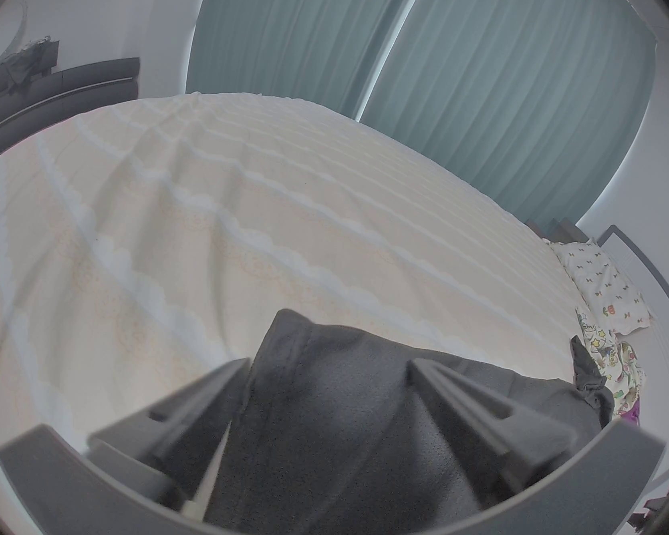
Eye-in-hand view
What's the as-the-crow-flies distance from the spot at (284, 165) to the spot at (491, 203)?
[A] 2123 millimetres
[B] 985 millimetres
B
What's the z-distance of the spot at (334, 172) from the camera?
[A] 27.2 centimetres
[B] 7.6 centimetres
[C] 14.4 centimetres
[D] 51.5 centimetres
A
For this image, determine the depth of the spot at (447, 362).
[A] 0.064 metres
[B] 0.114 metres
B
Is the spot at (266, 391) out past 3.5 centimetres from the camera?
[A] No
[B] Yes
B
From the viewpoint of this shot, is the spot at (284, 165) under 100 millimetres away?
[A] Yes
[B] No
B
